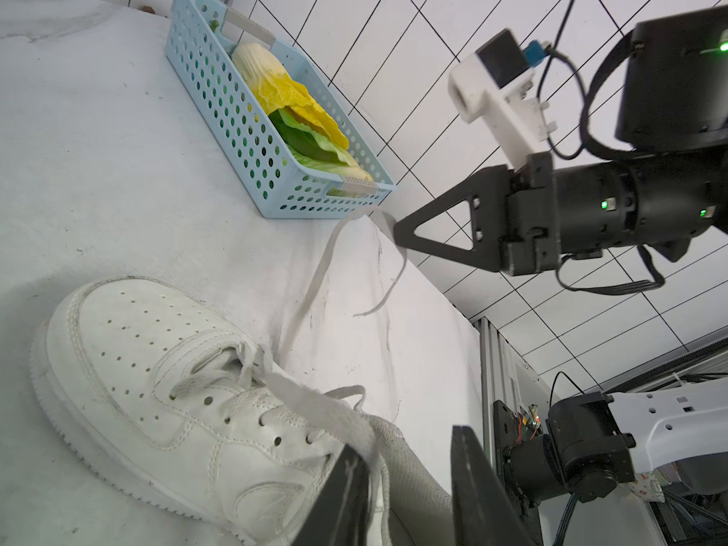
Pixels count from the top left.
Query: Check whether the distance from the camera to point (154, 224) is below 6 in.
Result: No
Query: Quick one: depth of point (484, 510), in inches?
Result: 2.4 in
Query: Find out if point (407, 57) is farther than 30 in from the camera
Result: No
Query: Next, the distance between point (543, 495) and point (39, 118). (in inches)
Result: 23.4 in
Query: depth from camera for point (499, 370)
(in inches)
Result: 21.0 in
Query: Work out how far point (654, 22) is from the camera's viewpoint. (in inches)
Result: 5.8 in
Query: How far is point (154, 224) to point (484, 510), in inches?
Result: 11.7 in
